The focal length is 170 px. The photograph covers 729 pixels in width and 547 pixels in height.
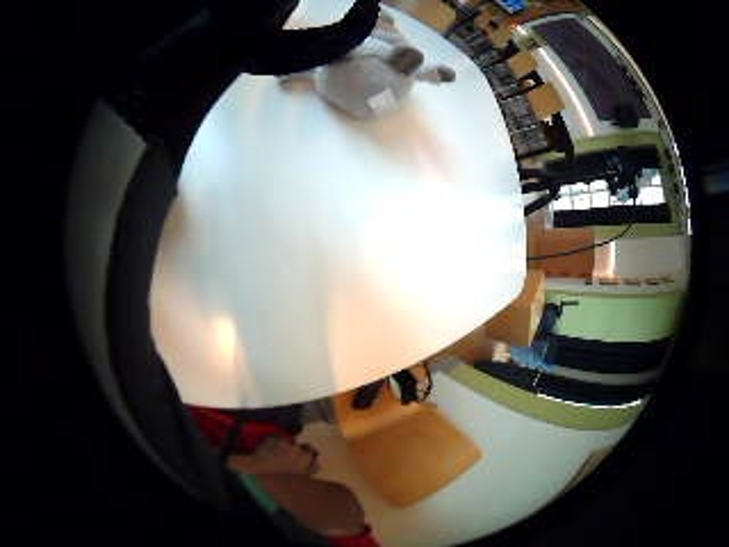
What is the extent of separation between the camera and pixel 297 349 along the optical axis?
131 mm

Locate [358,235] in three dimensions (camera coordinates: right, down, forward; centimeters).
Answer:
(-1.0, -2.5, 15.4)

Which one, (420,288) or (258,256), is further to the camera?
(420,288)

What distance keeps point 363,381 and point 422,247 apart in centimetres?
15.9

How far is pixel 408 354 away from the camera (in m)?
0.181

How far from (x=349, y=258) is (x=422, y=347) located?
0.454 feet

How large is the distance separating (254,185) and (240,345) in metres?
0.132

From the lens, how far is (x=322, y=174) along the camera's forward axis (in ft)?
0.453

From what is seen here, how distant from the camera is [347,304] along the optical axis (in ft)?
0.495

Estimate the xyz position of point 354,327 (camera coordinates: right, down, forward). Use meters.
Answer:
(-0.015, 0.059, 0.153)

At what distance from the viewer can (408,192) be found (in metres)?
0.176

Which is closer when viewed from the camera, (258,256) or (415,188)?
(258,256)

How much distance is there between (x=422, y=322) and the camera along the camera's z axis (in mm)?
187

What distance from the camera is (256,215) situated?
118 mm

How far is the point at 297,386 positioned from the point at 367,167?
0.724ft

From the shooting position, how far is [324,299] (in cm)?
14.3

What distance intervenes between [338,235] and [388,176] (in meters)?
0.082

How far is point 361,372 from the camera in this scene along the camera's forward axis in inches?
6.15

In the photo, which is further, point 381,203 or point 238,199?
point 381,203

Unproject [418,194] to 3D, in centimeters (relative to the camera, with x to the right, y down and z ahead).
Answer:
(5.4, -7.7, 18.1)
